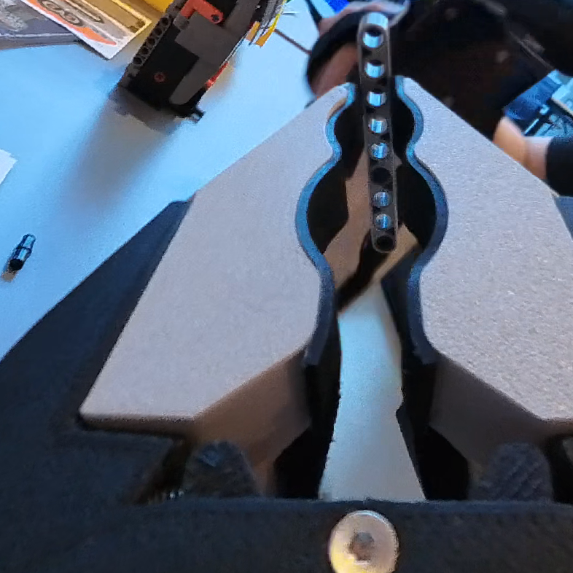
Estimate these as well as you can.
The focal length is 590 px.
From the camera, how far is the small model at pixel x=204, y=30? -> Estimated at 35.8 centimeters.
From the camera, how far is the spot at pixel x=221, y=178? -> Estimated at 10.2 centimeters.
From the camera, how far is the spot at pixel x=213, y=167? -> Estimated at 38.8 centimeters.
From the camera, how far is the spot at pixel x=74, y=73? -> Estimated at 36.4 centimeters.
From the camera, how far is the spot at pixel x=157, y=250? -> Estimated at 9.1 centimeters.
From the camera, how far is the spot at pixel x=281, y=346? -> Estimated at 7.7 centimeters.
